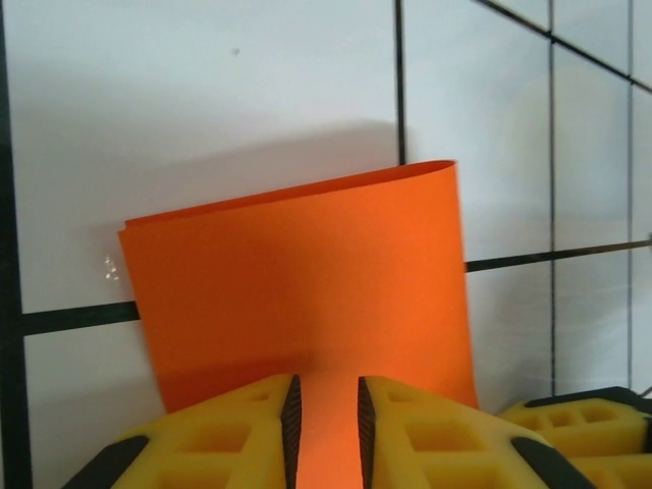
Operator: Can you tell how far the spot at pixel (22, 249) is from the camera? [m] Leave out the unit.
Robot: 0.071
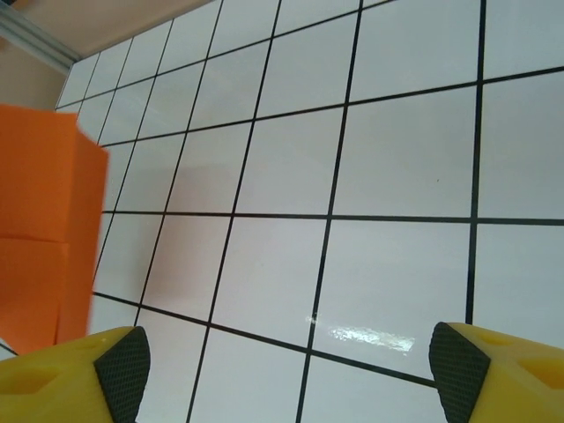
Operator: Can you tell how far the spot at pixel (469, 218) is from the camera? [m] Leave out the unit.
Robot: 0.218
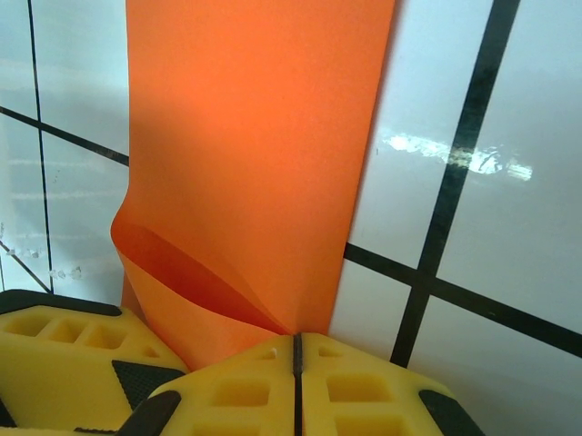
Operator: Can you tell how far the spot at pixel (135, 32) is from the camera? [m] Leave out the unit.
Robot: 0.117
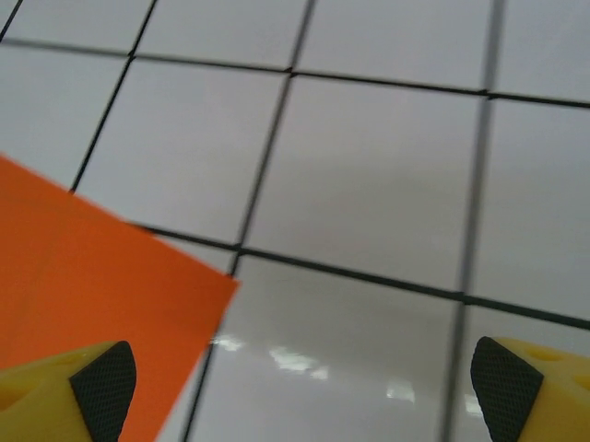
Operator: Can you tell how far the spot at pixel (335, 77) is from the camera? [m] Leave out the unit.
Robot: 0.190
